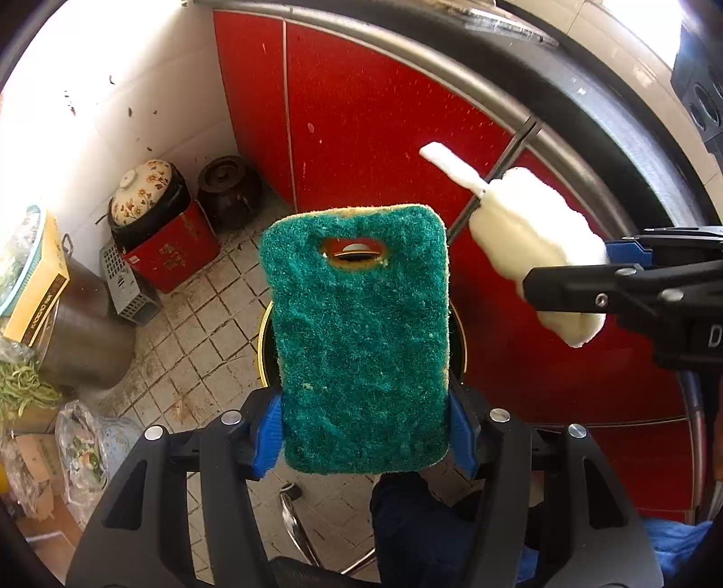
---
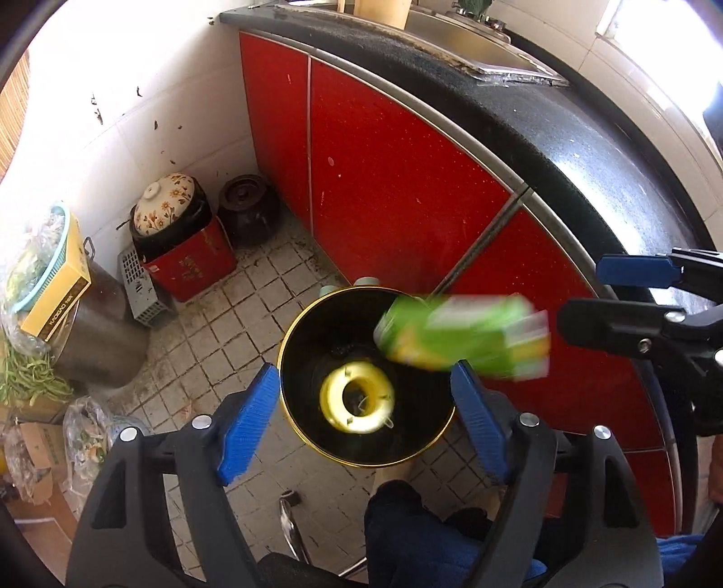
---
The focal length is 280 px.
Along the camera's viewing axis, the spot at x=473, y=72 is 19.7 cm out.
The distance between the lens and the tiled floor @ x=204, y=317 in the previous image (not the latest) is 76.8 cm.
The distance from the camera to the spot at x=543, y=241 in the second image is 22.9 cm.
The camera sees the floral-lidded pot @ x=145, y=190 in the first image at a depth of 51.1 cm.
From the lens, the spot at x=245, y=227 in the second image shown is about 82.1 cm away.
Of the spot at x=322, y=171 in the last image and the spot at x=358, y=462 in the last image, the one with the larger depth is the spot at x=322, y=171 in the last image.
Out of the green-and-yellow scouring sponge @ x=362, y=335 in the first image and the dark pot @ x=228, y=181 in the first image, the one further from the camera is the dark pot.
